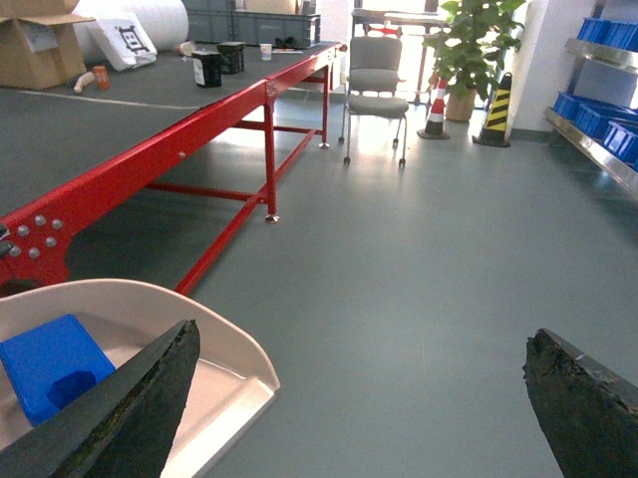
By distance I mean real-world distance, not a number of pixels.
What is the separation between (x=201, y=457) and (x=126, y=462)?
0.181 metres

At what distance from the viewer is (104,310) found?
28.2 centimetres

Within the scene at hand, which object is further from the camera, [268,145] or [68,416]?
[268,145]

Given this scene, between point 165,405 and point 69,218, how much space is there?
2.904 ft

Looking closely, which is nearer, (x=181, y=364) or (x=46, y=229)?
(x=181, y=364)

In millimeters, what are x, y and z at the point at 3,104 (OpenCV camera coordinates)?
(-1110, -493, 1356)

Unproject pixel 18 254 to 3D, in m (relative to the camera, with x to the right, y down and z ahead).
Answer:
(-0.554, 0.014, 0.708)

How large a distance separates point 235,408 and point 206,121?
4.080ft

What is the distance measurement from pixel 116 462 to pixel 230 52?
2.155m

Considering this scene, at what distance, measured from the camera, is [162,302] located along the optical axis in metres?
0.283

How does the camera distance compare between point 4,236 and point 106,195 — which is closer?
point 4,236

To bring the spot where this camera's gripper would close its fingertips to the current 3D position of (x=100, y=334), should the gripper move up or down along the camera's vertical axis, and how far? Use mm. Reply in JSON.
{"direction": "down", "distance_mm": 40}

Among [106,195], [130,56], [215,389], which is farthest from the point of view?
[130,56]

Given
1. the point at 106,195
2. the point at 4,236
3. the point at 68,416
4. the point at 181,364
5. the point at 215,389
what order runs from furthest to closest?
the point at 106,195 > the point at 4,236 > the point at 215,389 > the point at 181,364 > the point at 68,416

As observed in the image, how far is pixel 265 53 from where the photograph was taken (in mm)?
2465

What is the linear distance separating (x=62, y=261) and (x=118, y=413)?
2.909 feet

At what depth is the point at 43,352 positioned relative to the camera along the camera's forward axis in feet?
0.790

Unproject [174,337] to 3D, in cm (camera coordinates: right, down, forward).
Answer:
(-3.4, 2.0, 8.8)

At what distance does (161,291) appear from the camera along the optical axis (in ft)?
0.926

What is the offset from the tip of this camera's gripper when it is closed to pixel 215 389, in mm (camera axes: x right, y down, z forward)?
(-84, 74, 166)

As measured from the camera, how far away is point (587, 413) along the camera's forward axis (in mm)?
78

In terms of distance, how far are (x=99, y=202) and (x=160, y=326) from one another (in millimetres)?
735

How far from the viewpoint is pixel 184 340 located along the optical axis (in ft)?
0.296

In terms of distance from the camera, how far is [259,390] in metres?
0.264

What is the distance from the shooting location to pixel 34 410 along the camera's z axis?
0.688 ft

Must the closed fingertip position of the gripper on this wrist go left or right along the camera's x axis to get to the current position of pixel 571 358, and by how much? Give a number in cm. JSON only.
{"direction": "right", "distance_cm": 4.2}

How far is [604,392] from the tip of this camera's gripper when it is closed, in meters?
0.051
